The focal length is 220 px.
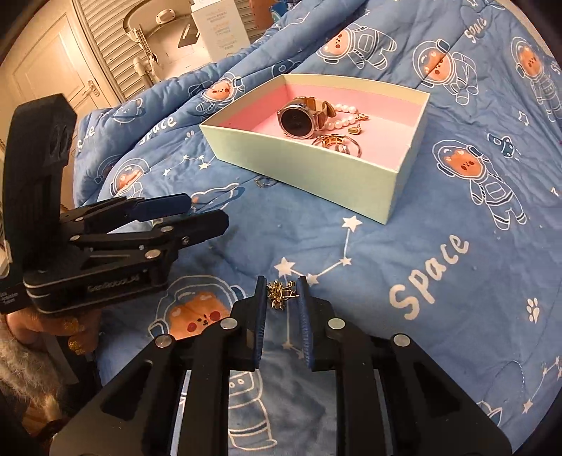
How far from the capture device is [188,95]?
288mm

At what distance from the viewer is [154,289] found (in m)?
0.087

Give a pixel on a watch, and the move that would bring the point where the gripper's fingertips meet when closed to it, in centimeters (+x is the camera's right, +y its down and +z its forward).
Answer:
[297, 121], offset (1.6, -14.5, 7.5)

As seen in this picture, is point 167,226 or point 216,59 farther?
point 216,59

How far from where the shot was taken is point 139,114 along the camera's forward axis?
0.258 meters

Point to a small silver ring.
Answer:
[265,182]

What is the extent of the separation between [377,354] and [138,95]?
425 mm

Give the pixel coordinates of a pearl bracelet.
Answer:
(342, 118)

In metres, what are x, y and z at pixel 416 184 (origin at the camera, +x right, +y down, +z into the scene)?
(0.112, -0.034, 0.150)

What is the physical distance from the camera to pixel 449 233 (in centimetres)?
11.8

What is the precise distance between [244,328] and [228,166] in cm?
18.4

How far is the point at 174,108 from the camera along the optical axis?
29.1 cm

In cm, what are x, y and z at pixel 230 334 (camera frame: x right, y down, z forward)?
(-1.9, 4.1, 7.3)

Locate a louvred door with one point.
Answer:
[105,42]

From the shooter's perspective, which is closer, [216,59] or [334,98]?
[334,98]

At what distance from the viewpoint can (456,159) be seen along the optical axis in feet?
0.498

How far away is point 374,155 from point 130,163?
0.318 m

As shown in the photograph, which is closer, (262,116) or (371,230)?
(371,230)

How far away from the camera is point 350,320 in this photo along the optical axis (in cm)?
10.9

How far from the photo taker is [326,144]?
0.659 ft

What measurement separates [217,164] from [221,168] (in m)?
0.013
